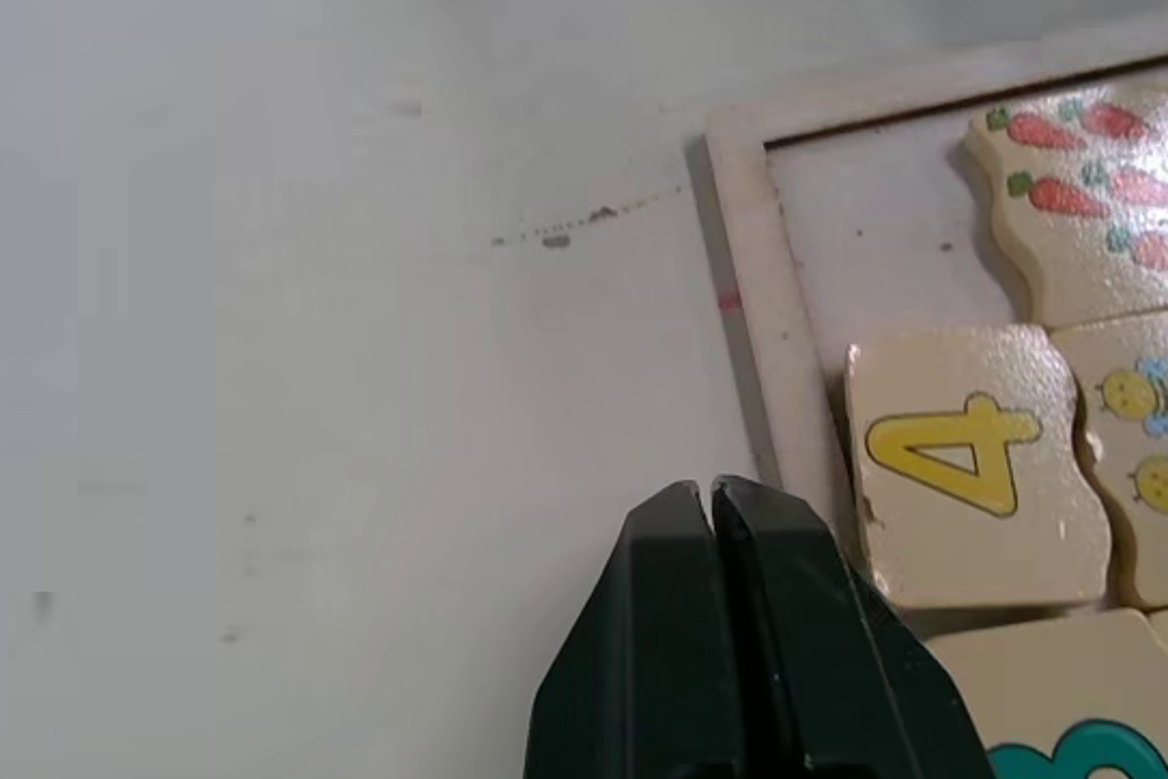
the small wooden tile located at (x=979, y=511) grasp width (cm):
2.6
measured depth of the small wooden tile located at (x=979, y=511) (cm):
10.2
